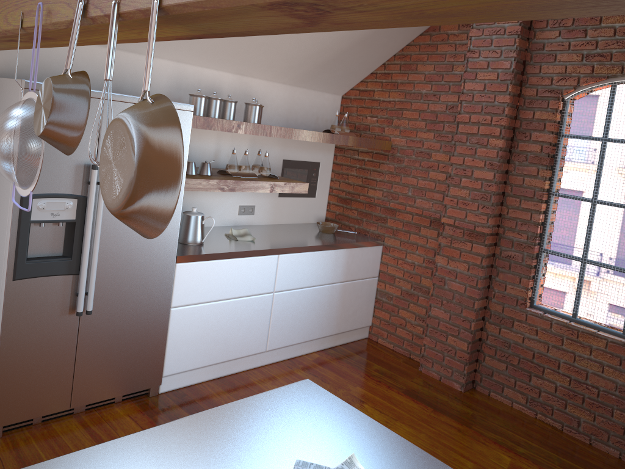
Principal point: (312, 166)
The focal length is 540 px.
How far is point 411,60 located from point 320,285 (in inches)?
78.2

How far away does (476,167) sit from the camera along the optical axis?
12.7ft

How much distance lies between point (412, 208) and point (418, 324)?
0.93m

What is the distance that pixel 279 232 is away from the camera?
434 centimetres

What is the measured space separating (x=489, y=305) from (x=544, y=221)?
72cm

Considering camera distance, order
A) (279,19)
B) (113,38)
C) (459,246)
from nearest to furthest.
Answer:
(279,19) → (113,38) → (459,246)

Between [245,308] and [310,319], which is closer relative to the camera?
[245,308]

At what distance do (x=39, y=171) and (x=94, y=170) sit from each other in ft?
4.93

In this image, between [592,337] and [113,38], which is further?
[592,337]

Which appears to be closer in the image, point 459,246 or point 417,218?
point 459,246

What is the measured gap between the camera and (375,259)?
4.54m

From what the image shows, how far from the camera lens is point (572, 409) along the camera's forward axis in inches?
136

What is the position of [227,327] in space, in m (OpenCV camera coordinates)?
(-0.56, 1.06, 3.55)

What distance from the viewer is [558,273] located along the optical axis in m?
6.77

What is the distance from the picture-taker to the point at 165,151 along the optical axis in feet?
2.88

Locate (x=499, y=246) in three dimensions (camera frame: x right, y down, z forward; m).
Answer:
(1.34, 0.57, 3.86)

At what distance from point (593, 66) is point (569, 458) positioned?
240cm

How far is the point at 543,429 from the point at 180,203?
2.73 meters

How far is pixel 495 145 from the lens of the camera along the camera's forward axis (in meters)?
3.77

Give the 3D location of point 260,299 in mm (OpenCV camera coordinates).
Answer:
(-357, 918, 3720)

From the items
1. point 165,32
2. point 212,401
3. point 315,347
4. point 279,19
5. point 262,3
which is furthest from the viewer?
point 315,347

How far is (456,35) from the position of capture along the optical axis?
418cm

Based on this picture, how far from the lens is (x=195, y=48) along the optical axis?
373 centimetres
